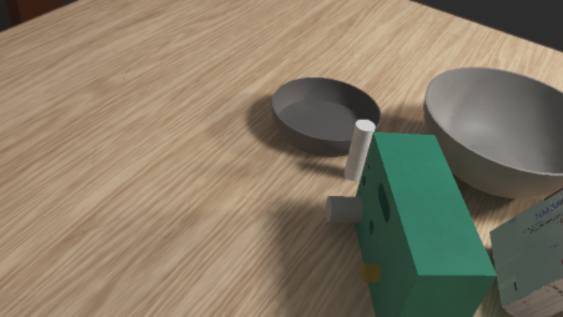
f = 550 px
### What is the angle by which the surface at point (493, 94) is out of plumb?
24°

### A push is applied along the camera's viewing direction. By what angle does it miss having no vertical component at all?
39°

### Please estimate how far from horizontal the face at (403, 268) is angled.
90°

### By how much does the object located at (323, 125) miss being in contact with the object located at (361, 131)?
12 mm

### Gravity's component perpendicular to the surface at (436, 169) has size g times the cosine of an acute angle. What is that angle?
0°

